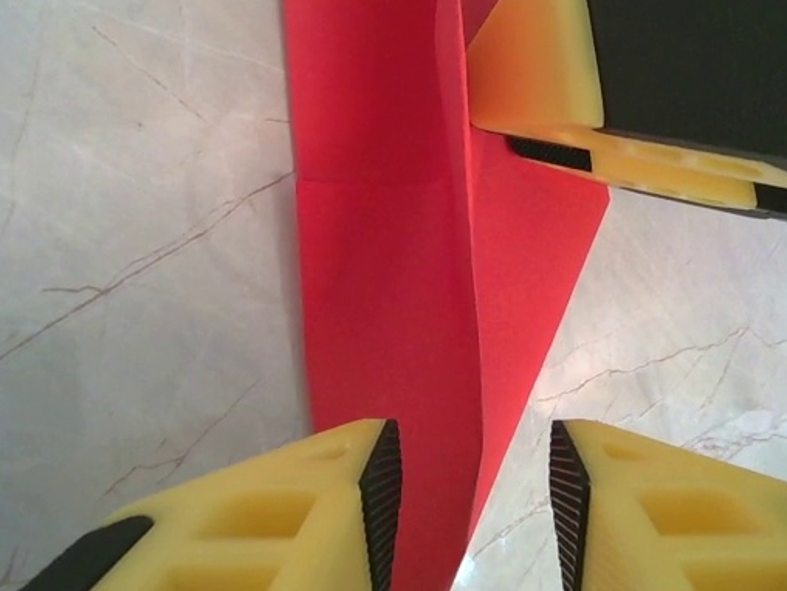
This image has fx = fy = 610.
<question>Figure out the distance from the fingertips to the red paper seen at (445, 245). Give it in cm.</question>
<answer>5.2 cm</answer>
